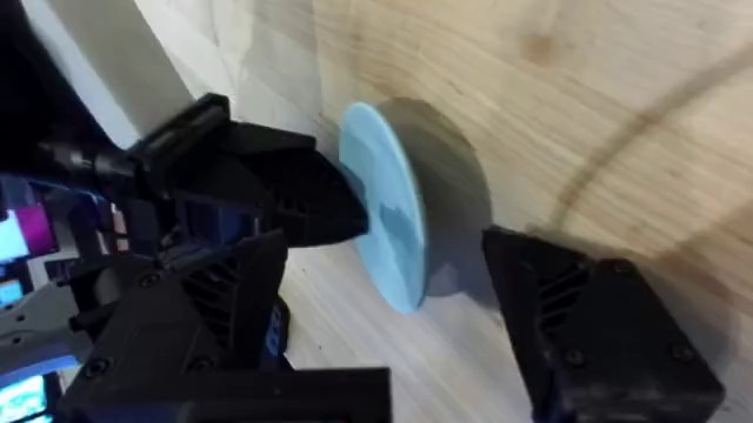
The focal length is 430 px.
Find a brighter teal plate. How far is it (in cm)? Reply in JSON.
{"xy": [374, 163], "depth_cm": 23.6}
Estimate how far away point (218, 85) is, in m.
0.413
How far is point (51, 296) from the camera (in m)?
0.366
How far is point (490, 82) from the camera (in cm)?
18.9
